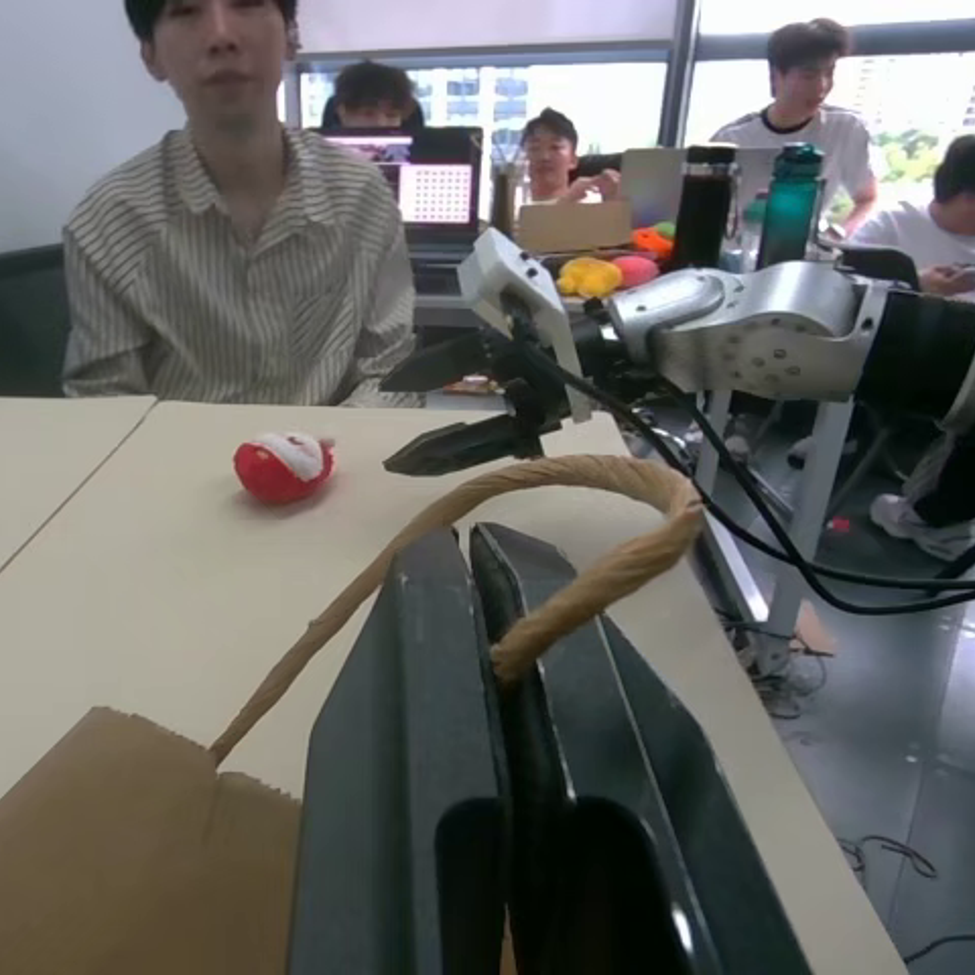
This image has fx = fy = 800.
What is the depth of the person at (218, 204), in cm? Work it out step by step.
Real size ≈ 35.0 cm
Edges: (78, 204), (395, 204)
Size in the image = 395 − 78 = 317 px
Depth = focal length × real size ÷ size in the image = 800 × 35.0 ÷ 317 = 88.3 cm
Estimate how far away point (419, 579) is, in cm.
7.7
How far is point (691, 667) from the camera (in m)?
0.365
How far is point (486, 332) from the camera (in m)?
0.418
